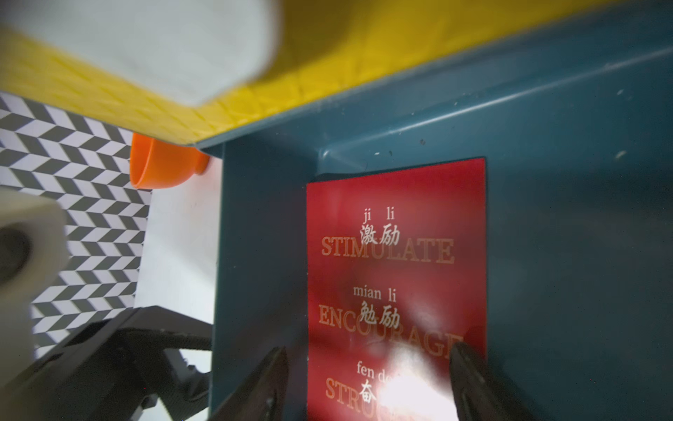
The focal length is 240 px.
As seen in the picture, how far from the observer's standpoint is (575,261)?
0.256ft

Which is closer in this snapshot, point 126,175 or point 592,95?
point 592,95

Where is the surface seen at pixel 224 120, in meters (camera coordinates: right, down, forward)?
(-0.040, -0.030, 0.077)

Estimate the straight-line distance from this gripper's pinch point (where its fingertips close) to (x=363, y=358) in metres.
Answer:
0.026

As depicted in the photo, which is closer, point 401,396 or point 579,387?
point 579,387

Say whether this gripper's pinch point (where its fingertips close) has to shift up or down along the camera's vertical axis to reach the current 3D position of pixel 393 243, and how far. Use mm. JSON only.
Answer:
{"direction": "up", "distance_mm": 40}

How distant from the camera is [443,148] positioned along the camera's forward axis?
10.3 centimetres

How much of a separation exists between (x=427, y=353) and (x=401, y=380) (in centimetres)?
1.8

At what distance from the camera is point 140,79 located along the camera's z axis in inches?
2.08

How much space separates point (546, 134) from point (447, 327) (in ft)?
0.251

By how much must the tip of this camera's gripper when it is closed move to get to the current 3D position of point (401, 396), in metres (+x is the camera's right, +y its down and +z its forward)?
(0.019, 0.024, 0.011)

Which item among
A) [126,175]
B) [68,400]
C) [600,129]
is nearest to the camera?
[600,129]

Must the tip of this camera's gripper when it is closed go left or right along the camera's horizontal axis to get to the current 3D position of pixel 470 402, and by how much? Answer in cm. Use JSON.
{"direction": "right", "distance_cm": 3.4}

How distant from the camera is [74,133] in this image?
0.401m

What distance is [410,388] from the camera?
0.103 m

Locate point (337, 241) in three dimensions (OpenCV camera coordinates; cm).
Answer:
(-0.5, 1.2, 12.9)

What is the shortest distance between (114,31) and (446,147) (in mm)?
104

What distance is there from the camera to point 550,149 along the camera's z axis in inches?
3.23

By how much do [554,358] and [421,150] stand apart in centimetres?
8.6

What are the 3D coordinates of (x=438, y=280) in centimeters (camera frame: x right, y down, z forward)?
(3.9, 2.5, 10.0)

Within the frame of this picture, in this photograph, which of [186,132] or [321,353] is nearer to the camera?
[186,132]

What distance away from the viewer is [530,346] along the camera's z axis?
0.083m

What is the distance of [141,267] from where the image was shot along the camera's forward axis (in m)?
0.481

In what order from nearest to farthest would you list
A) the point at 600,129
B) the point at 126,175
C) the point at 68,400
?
1. the point at 600,129
2. the point at 68,400
3. the point at 126,175

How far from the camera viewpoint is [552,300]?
0.080 meters

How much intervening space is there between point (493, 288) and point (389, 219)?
0.049 m

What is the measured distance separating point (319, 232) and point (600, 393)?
12.1 centimetres
